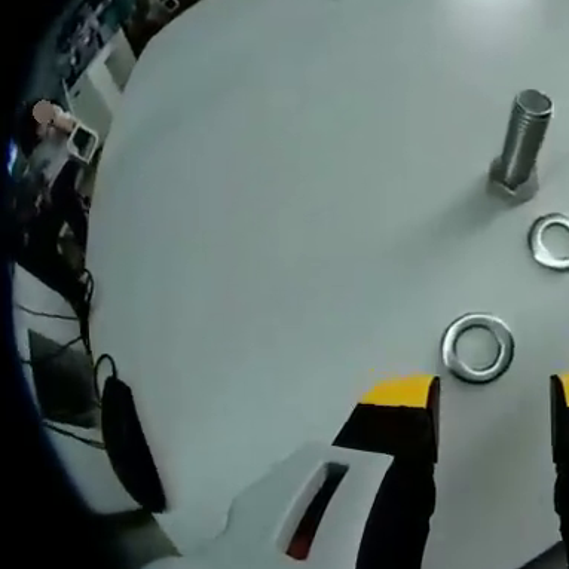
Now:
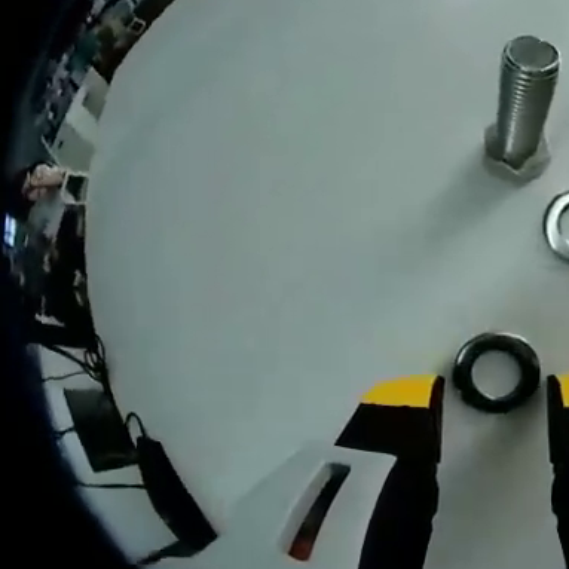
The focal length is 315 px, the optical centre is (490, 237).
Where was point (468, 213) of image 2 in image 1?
[469, 222]
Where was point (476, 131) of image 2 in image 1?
[480, 164]
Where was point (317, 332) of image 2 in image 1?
[325, 300]
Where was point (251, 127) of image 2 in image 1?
[290, 123]
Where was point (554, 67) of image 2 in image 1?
[548, 113]
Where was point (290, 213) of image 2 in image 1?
[318, 200]
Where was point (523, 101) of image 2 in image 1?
[523, 137]
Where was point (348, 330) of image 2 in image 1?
[354, 302]
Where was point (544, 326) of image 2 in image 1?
[520, 318]
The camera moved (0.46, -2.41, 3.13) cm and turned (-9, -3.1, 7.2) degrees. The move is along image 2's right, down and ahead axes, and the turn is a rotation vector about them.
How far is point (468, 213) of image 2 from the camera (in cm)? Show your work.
In image 1: (469, 222)
Lens distortion: small
Corrected for the turn = (469, 222) rotated by (9, 3.1, -7.2) degrees = (481, 174)
Disparity in y = 174 − 213 = -39 px
Pixels from centre = 174 − 237 = -63 px
Depth = (focal length × move down − pixels from centre × move ahead) / disparity = (315 × (-2.41) − (-63) × 3.13) / (-39) = (-759.15 − (-197.19)) / (-39) = -561.96 / (-39) = 14.4 cm
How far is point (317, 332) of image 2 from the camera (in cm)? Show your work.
In image 1: (325, 300)
Lens distortion: too large to triangulate
Estimated depth ≈ 12.5 cm
